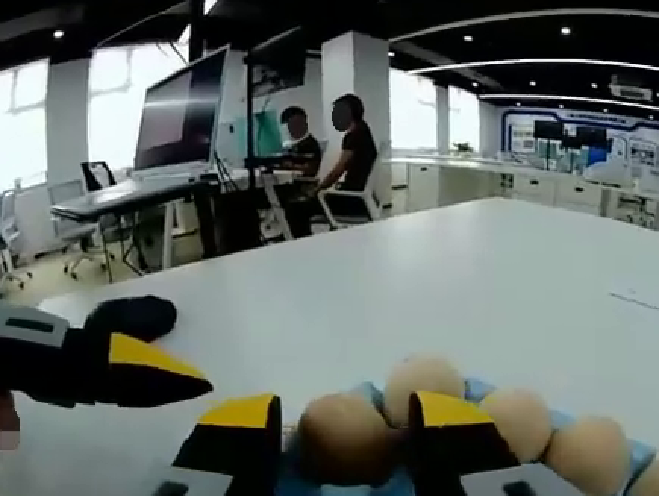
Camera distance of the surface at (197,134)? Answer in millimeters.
I'd say 532 mm.
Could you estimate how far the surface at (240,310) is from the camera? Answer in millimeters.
Maybe 309 mm.
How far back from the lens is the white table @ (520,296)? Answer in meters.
Maybe 0.306 m.
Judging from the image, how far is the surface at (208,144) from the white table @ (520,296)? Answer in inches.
They're about 20.8 in apart.
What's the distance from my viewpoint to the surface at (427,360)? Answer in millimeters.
Looks like 144 mm.
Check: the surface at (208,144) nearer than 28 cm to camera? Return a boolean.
False
